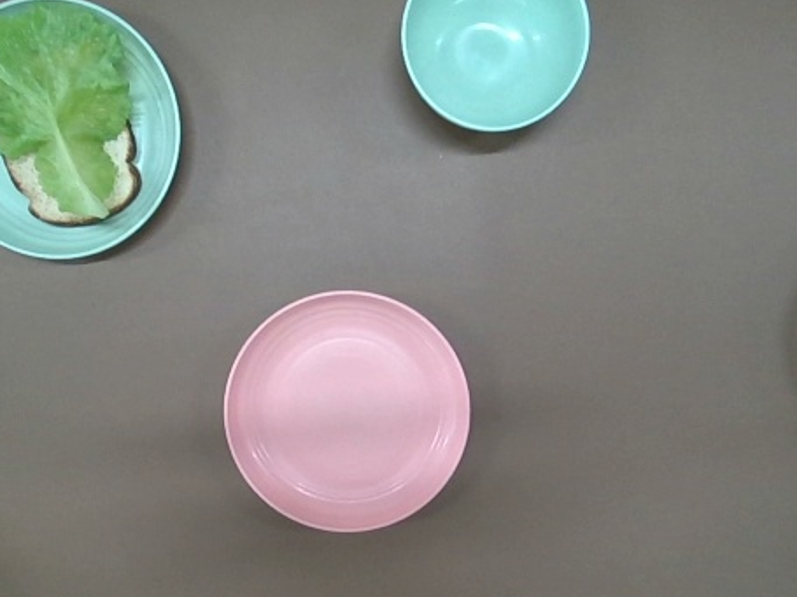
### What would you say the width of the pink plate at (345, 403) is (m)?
About 0.197 meters.

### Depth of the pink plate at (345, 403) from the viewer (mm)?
About 570 millimeters.

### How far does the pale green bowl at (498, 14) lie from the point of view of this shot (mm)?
About 513 millimeters.

